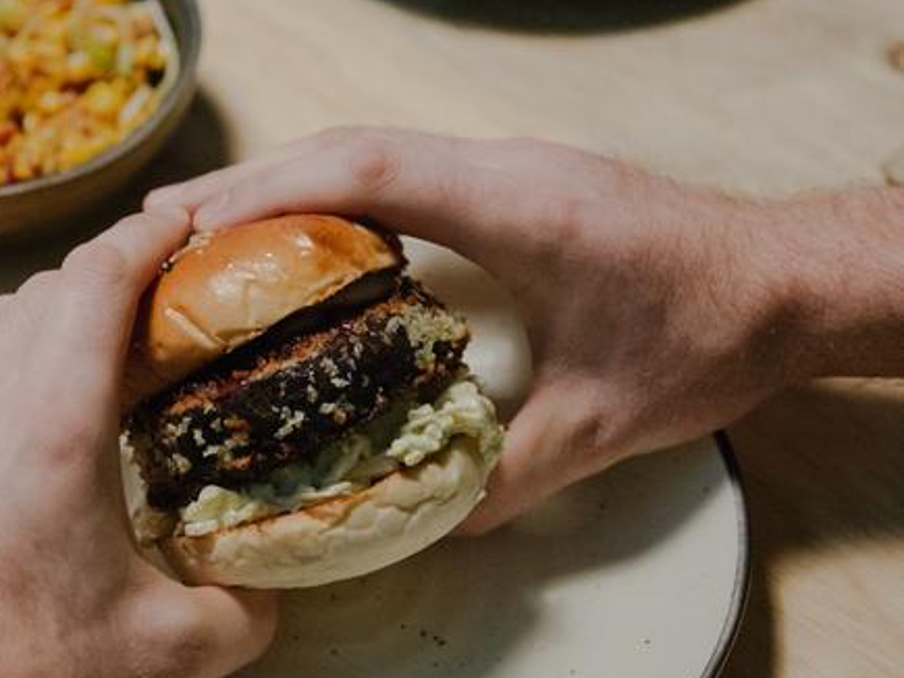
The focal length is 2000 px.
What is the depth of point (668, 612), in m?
0.51
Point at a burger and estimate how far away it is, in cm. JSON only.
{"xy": [298, 406], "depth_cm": 49.2}
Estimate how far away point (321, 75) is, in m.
0.71
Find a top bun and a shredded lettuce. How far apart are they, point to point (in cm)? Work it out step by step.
Top bun: pixel (246, 290), depth ≈ 49.3 cm
Shredded lettuce: pixel (354, 460), depth ≈ 50.1 cm
Gap across the image ≈ 5.0 cm
Depth gap = 50.1 - 49.3 = 0.8 cm
Total distance = √(gap across the image² + depth gap²) = √(5.0² + 0.8²) = 5.1 cm
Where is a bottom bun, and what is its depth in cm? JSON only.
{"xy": [337, 529], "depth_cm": 48.7}
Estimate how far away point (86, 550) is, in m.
0.46
